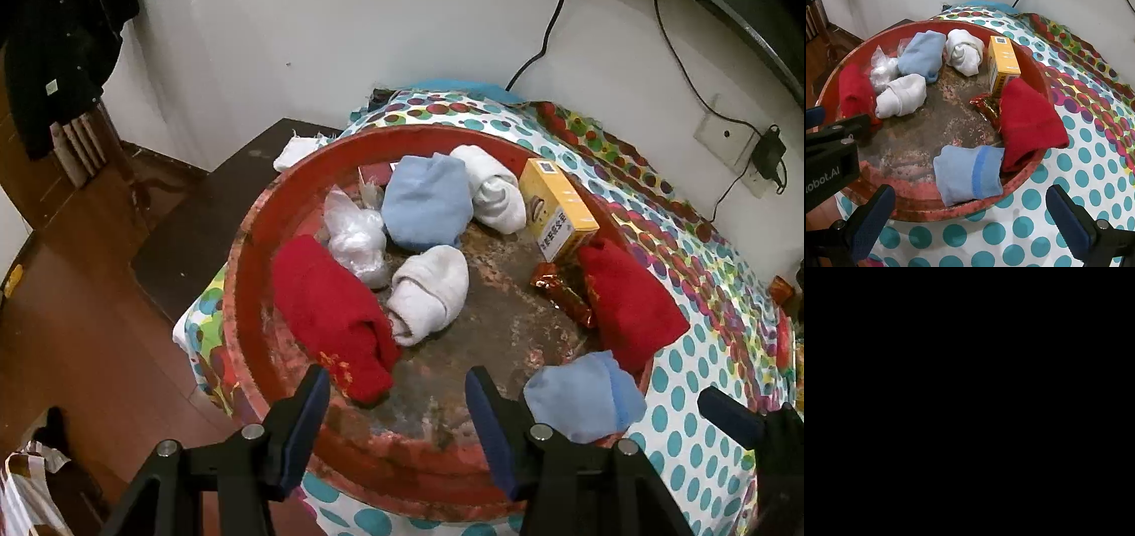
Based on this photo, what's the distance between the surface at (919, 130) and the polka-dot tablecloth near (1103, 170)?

roughly 265 mm

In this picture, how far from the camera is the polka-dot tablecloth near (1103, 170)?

roughly 207 mm

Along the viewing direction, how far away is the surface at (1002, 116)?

roughly 186 mm

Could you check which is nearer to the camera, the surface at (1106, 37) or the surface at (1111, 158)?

the surface at (1111, 158)

